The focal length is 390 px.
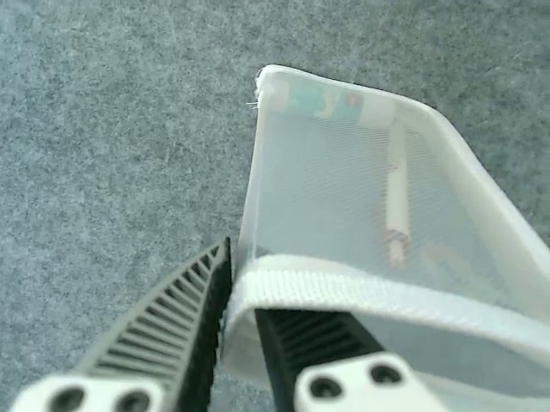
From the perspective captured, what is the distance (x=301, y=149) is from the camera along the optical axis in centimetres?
25.0

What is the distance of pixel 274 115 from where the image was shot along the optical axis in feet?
0.845

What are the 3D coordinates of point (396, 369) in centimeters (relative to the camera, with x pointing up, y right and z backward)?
(-3.1, 2.3, -7.4)

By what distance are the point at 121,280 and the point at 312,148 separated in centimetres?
15.6

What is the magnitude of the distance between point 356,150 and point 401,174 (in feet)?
0.104

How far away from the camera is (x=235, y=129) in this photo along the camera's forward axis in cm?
25.9

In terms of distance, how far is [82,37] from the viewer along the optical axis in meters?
0.255

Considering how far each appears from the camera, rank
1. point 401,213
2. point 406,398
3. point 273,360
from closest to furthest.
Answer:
point 406,398 < point 273,360 < point 401,213

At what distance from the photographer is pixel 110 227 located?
0.861 ft

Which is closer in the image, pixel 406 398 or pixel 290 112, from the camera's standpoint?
pixel 406 398

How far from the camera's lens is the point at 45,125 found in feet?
0.845

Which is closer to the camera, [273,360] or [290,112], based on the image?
[273,360]

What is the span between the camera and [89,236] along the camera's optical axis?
263 mm

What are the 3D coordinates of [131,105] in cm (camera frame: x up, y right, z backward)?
(6.8, -9.5, -25.8)

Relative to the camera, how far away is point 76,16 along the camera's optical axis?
254 mm

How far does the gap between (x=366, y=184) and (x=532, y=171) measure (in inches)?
4.72
